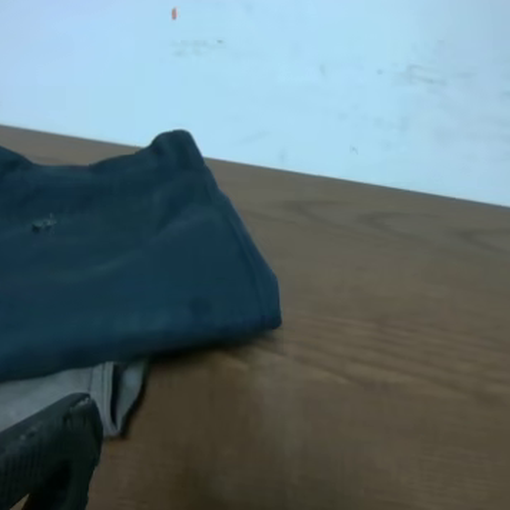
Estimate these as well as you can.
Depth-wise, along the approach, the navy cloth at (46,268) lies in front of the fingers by 18 cm.
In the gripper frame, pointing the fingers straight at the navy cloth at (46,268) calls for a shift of 17 cm to the left and 6 cm down.
